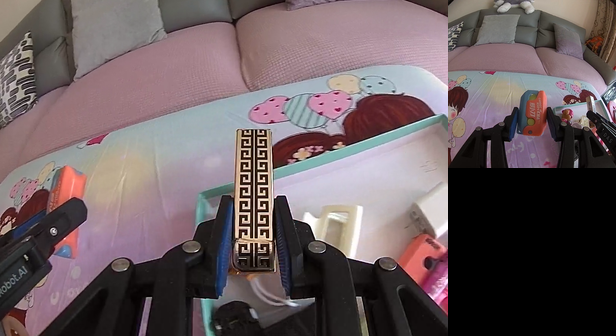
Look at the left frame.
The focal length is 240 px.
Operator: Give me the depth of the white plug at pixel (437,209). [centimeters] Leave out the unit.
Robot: 14.6
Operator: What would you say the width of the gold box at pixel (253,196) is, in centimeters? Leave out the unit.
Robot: 1.9
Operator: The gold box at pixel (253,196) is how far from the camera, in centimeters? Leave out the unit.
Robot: 11.4
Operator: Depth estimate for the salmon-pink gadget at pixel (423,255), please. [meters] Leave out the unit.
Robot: 0.132
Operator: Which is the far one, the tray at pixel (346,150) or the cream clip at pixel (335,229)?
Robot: tray
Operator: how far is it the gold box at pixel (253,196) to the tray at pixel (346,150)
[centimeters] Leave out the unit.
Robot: 13.7
